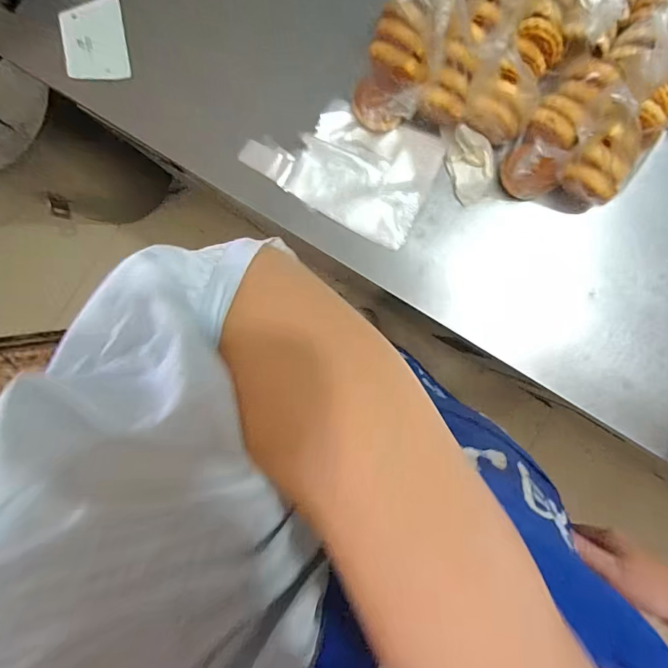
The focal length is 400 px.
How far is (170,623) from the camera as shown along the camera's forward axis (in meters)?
0.155

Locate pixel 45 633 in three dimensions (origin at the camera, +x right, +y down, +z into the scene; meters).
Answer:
(-0.085, 0.089, 0.141)

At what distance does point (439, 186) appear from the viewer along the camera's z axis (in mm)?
576

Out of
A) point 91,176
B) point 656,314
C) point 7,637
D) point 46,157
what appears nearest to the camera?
point 7,637

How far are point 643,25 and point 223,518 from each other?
74.0cm

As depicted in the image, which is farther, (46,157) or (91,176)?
(91,176)

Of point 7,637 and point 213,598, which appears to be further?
point 213,598

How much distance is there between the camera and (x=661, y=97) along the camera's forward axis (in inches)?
18.78

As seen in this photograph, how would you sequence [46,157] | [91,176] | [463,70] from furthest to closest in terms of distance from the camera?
[91,176] > [46,157] > [463,70]

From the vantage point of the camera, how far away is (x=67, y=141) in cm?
125.5

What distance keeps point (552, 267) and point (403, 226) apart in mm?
238

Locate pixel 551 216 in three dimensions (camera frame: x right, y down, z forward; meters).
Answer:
(0.333, -0.182, 0.567)

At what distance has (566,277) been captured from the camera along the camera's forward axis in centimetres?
57.4

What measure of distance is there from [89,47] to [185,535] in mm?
785

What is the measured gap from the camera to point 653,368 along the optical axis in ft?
1.815

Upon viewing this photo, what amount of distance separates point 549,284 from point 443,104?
0.306 m

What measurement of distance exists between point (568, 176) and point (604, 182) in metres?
0.046

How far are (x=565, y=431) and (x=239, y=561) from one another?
138.1cm

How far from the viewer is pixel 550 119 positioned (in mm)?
493

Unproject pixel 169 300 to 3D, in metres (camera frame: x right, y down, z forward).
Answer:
(-0.062, -0.015, 0.166)

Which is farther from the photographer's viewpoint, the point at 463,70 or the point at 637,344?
the point at 637,344

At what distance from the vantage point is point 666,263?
545 millimetres

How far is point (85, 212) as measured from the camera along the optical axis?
1.426m
